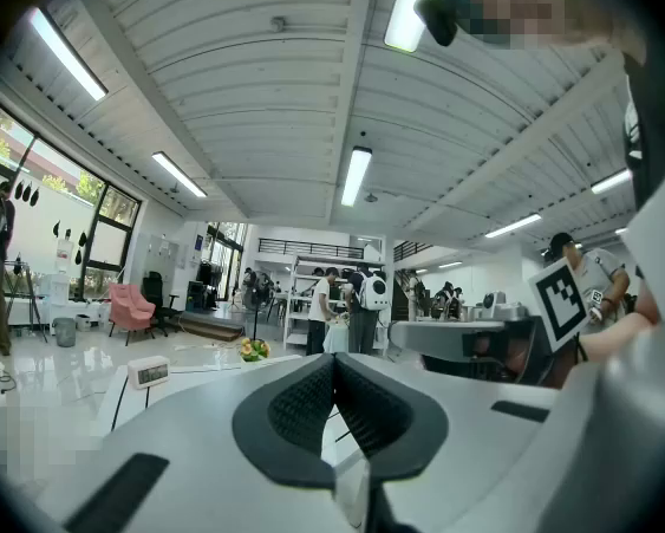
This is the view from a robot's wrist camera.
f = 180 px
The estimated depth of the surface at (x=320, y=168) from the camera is 2365mm.
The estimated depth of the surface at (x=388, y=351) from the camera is 3302mm.
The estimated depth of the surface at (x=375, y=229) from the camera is 4091mm.
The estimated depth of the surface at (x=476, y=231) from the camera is 3525mm.
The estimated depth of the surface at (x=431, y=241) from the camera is 4111mm.
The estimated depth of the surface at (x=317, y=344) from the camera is 2577mm.
